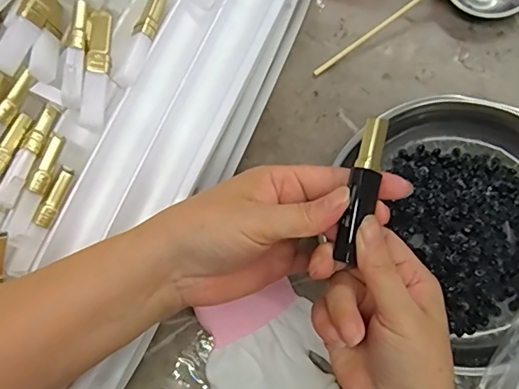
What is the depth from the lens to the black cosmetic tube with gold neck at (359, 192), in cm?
27.4
